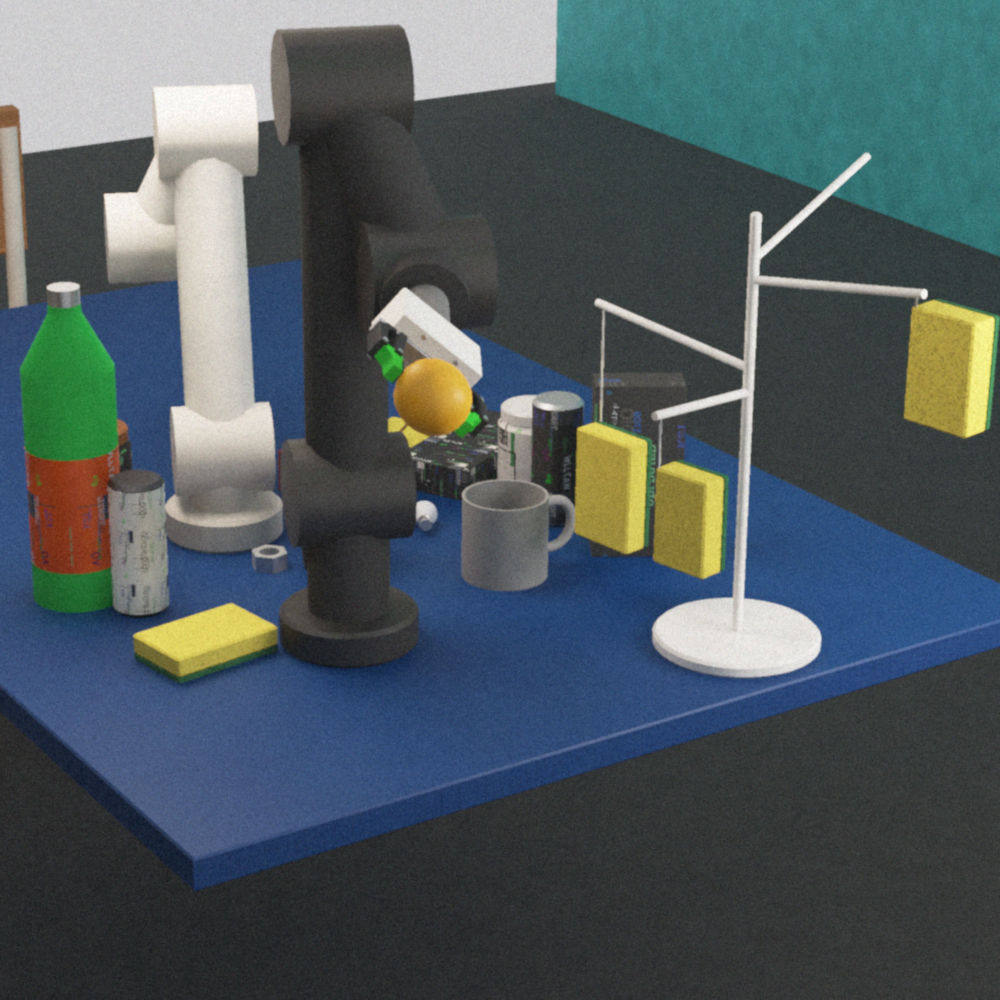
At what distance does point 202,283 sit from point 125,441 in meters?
0.177

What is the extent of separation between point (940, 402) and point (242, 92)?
820 mm

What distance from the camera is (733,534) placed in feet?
8.859

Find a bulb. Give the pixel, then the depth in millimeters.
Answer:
(425, 515), 2686 millimeters

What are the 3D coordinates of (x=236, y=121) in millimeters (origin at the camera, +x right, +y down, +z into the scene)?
(-262, -376, 2595)

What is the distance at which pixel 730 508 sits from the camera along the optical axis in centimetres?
276.8

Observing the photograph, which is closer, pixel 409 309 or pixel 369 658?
pixel 409 309

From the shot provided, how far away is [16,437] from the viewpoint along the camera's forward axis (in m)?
2.951

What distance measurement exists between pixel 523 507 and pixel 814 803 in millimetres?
1219

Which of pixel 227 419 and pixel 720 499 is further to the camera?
pixel 227 419

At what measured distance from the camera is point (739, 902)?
3.416 meters

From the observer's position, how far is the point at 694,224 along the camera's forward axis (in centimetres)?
651.6

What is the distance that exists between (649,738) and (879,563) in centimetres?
44.6

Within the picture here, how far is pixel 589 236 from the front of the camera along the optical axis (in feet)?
21.009

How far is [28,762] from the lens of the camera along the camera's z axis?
3.767m

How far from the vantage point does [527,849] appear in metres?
3.543

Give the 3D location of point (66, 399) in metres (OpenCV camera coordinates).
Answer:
(-0.402, -0.093, 2.421)

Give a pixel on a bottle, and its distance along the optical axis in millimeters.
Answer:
[69,456], 2441 millimeters

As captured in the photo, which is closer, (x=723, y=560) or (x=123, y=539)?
(x=723, y=560)
